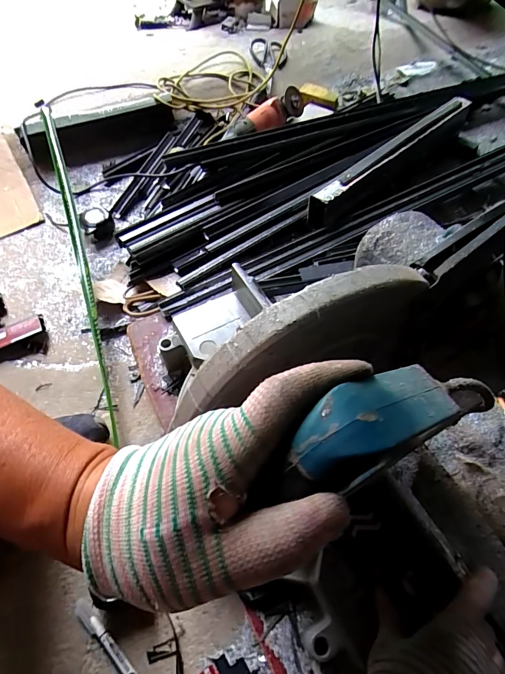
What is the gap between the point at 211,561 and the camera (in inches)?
6.09

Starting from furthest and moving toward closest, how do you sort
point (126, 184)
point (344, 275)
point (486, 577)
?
1. point (126, 184)
2. point (486, 577)
3. point (344, 275)

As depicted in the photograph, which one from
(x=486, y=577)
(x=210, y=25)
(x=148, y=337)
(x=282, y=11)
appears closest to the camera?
(x=486, y=577)

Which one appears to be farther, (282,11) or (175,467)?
(282,11)

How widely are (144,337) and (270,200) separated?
39.5 centimetres

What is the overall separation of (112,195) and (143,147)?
0.559 feet

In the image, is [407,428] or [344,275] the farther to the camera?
[344,275]

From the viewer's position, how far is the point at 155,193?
0.860 meters

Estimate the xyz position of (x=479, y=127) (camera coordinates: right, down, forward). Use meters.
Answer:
(0.620, -0.573, 1.017)

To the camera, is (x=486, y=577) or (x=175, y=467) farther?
(x=486, y=577)

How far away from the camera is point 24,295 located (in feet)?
2.450

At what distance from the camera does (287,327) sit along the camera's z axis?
23.9 centimetres

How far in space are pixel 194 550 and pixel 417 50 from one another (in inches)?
63.63

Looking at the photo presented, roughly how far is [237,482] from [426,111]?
104.9cm

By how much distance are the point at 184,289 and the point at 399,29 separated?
119.2 centimetres

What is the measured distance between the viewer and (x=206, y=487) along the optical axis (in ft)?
0.514

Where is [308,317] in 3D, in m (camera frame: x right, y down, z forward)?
(0.036, -0.012, 0.241)

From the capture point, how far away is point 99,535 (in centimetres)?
17.0

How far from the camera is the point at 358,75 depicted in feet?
3.705

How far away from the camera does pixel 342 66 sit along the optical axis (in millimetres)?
1137

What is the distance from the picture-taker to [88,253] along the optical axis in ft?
2.634

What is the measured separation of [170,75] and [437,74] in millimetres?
811

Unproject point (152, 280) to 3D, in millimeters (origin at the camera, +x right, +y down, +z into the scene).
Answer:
(-194, -109, 720)
